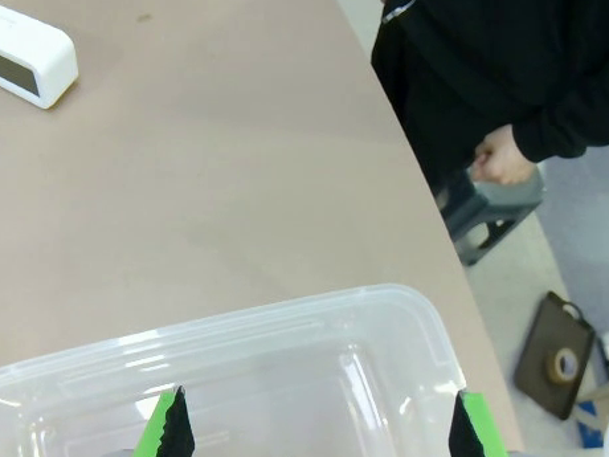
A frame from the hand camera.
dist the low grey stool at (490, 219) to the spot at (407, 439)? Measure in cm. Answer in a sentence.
The real-world distance between the low grey stool at (490, 219) and the spot at (407, 439) is approximately 92 centimeters.
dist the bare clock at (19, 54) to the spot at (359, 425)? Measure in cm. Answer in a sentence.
The real-world distance between the bare clock at (19, 54) and the spot at (359, 425) is approximately 44 centimeters.
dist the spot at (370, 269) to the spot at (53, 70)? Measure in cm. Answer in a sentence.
The real-world distance between the spot at (370, 269) and the spot at (53, 70) is approximately 35 centimeters.
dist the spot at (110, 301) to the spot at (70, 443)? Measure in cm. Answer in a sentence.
The real-world distance between the spot at (110, 301) and the spot at (70, 443) is approximately 12 centimeters.
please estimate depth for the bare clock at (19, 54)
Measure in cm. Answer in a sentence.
The z-distance from the camera to the bare clock at (19, 54) is 36 centimeters.
